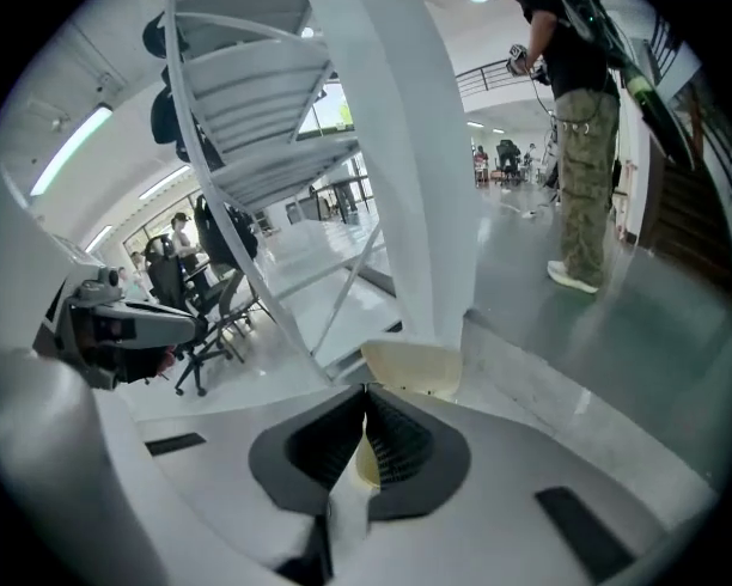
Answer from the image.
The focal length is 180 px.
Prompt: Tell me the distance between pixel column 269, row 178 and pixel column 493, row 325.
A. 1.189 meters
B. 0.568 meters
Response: A

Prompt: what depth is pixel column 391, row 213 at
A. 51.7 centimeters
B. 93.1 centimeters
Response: A

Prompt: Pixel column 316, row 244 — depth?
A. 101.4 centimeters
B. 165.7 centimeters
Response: A

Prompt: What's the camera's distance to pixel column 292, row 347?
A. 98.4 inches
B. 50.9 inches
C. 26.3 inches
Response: B

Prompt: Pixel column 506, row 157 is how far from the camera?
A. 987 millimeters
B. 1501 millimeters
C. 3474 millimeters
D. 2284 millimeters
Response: C

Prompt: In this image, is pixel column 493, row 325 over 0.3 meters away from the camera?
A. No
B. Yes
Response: B

